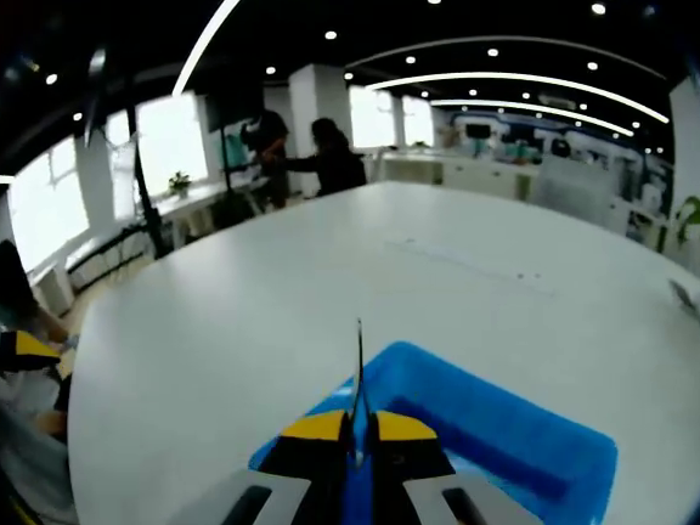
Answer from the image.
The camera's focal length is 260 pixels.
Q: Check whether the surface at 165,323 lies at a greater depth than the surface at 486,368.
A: yes
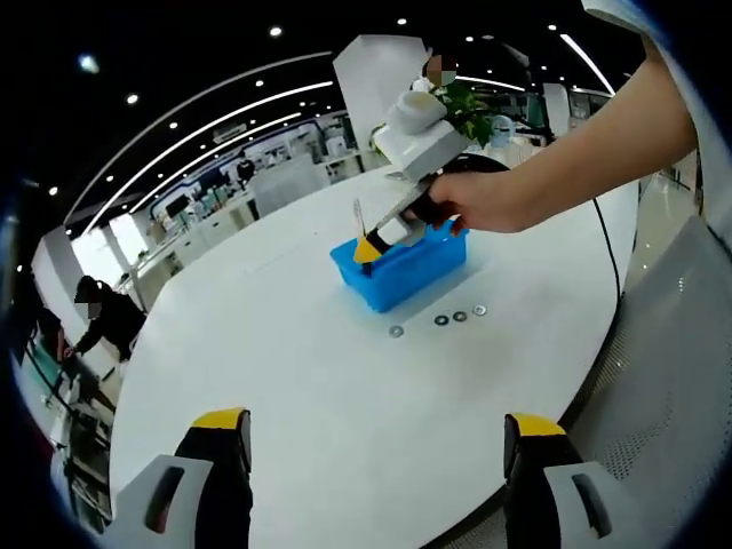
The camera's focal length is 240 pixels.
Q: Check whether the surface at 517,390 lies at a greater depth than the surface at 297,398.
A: no
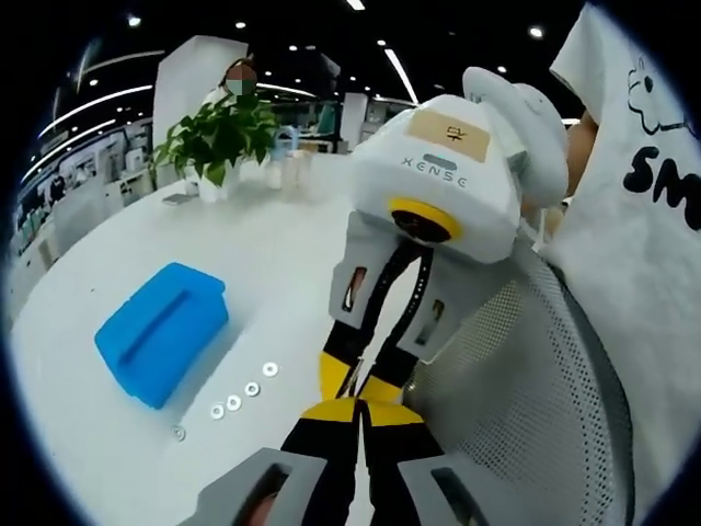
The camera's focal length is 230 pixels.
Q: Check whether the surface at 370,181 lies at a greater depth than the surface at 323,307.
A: no
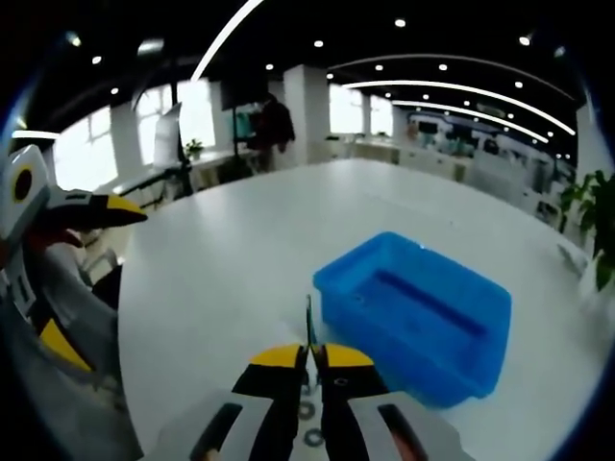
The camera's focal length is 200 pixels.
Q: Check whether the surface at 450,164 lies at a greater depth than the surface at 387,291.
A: yes
